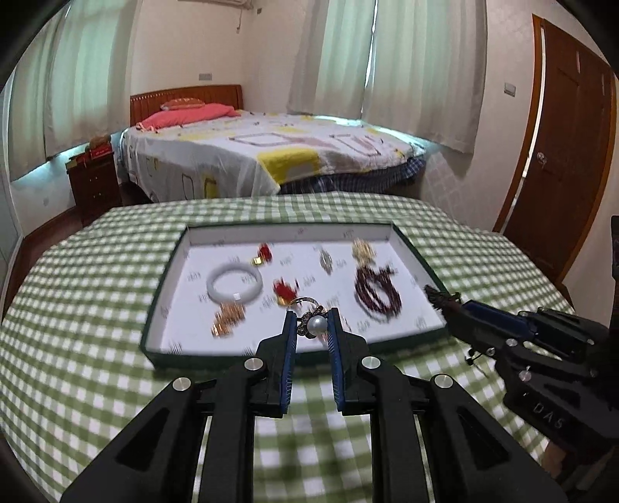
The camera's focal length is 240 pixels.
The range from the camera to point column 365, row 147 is 1.046 metres.
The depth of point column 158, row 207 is 0.479 metres.
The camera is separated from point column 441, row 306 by 0.137 metres.
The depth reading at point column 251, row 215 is 0.424 metres.
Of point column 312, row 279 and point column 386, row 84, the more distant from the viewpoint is point column 386, row 84.
